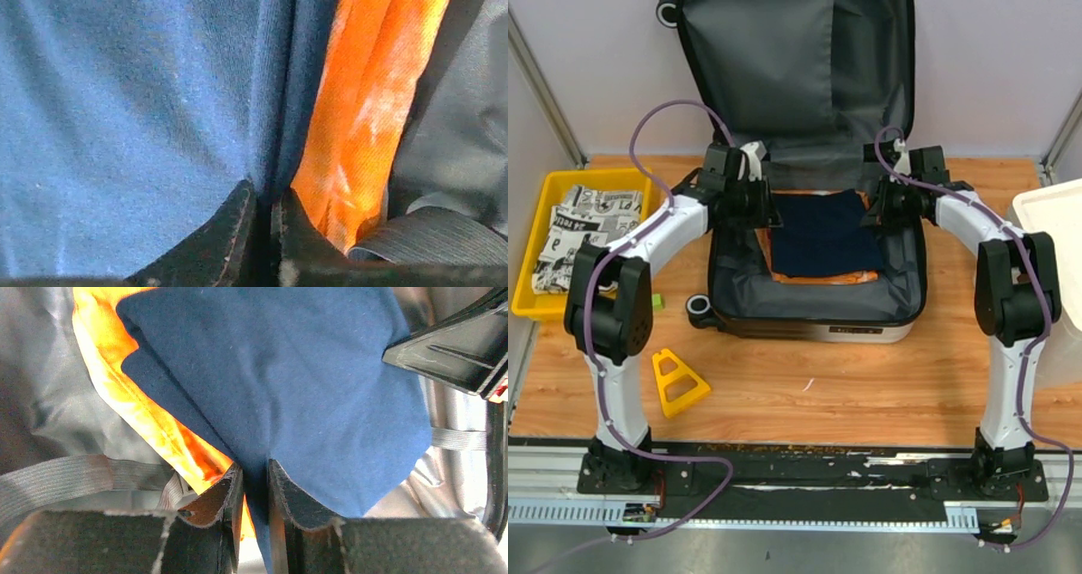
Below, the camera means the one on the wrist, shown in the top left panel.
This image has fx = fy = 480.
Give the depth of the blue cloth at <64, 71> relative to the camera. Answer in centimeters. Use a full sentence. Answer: The depth of the blue cloth at <64, 71> is 18.9 centimetres.
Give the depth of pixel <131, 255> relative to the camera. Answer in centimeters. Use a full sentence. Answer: The depth of pixel <131, 255> is 19.2 centimetres.
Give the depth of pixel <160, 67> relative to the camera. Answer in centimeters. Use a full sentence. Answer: The depth of pixel <160, 67> is 16.7 centimetres.
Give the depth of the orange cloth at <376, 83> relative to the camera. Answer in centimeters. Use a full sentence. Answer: The depth of the orange cloth at <376, 83> is 13.8 centimetres.
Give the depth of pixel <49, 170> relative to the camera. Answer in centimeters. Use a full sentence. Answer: The depth of pixel <49, 170> is 20.6 centimetres.
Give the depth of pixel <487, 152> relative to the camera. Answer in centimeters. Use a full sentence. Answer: The depth of pixel <487, 152> is 13.8 centimetres.
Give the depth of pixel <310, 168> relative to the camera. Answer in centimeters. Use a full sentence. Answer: Pixel <310, 168> is at a depth of 14.8 centimetres.
